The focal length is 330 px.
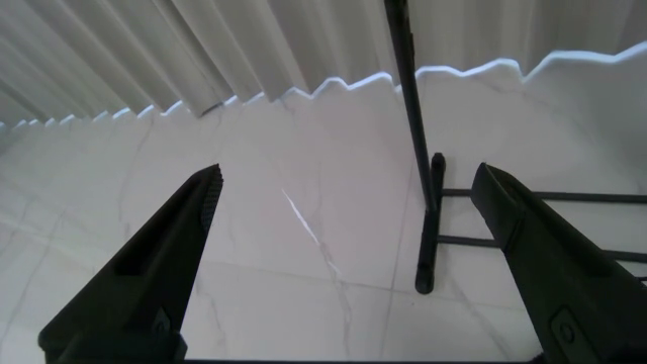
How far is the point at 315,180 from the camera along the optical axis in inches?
42.99

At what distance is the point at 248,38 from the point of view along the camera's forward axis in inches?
48.96

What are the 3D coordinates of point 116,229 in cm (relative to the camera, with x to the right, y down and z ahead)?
(-80.7, 18.3, 129.0)

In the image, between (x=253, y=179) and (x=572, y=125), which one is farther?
(x=253, y=179)

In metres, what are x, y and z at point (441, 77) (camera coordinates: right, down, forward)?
(0.434, -0.381, 1.185)

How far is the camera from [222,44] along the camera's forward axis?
4.254 ft

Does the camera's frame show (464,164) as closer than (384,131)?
Yes

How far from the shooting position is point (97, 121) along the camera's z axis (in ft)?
6.190

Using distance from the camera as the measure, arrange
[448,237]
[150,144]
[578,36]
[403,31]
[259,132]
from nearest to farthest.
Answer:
[403,31] → [448,237] → [578,36] → [259,132] → [150,144]

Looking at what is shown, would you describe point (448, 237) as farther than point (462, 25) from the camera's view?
No

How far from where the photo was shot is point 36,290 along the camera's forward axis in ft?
4.034

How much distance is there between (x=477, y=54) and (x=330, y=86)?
1.819 ft

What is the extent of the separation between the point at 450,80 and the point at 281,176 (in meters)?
0.688

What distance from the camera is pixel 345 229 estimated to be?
94.5cm

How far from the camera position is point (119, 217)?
1324mm

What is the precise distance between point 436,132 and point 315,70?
0.555 meters

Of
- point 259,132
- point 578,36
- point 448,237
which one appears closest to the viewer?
point 448,237

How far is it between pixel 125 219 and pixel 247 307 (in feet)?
2.382

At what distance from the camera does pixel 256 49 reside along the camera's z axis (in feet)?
4.189

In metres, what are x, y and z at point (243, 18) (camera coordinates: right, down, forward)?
(-0.282, -0.595, 1.187)

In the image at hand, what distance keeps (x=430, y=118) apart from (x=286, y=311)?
74.7 cm

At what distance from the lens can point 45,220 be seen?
1.479 meters

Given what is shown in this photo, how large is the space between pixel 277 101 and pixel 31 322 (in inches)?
47.56
